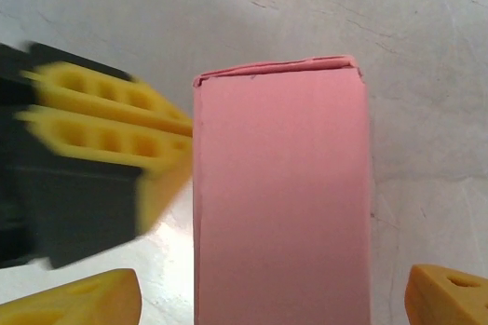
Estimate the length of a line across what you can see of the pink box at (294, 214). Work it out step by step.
Actual size ≈ 4.1 cm
Edge pixels: (195, 214), (369, 214)
Apparent size = 369 - 195 = 174 px
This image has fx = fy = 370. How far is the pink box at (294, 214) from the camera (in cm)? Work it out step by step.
Depth = focal length * actual size / apparent size = 370 * 4.1 / 174 = 8.7 cm
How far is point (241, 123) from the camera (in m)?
0.088
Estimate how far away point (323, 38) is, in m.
0.189
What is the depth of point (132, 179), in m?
0.115
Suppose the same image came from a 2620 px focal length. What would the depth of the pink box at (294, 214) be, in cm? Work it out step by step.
Depth = focal length * actual size / apparent size = 2620 * 4.1 / 174 = 61.7 cm
